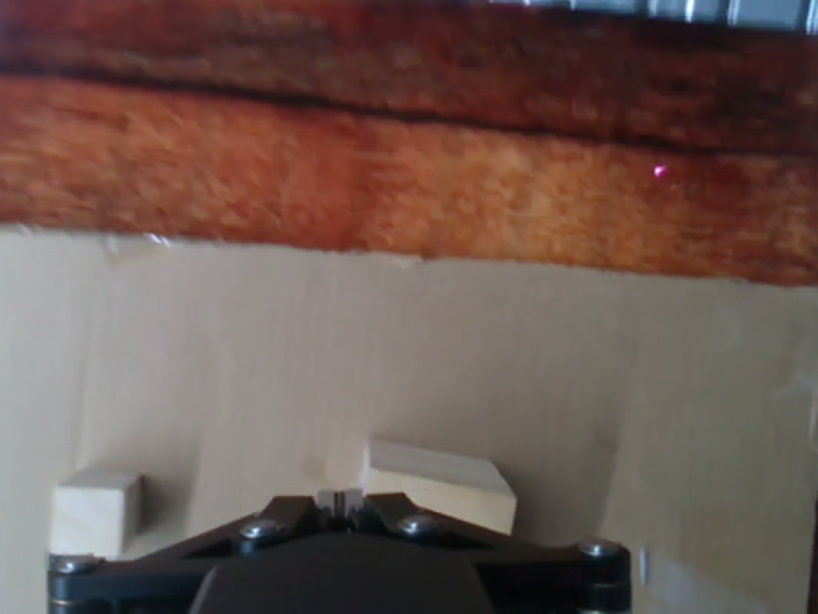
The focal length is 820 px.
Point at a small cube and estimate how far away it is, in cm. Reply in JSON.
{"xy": [97, 496], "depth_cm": 35.2}
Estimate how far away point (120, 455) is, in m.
0.382
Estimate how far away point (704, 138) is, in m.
0.391
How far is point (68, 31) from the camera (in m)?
0.391
